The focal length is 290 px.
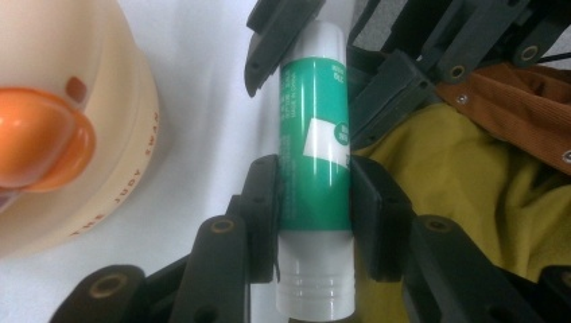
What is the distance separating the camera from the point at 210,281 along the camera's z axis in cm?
5.2

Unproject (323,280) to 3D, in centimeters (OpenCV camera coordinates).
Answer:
(1.0, 3.1, 7.6)

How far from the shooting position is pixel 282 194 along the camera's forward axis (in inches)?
3.26

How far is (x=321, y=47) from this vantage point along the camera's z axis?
0.282 feet

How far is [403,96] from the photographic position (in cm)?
10.5

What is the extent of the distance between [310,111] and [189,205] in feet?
0.258

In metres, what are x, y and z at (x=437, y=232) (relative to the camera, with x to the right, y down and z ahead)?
(0.033, 0.015, 0.063)

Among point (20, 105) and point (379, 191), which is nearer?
point (20, 105)

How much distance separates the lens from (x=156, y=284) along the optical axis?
0.064m

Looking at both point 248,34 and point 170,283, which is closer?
point 170,283

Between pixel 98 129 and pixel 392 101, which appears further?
pixel 392 101

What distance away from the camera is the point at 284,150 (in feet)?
0.277

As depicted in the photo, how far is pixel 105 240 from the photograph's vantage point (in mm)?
122

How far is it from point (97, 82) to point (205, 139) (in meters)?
0.072

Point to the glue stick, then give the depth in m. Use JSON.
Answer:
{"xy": [313, 167], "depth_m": 0.080}

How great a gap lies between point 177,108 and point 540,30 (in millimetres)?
140

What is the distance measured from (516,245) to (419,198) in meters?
0.070

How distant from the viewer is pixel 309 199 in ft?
0.257
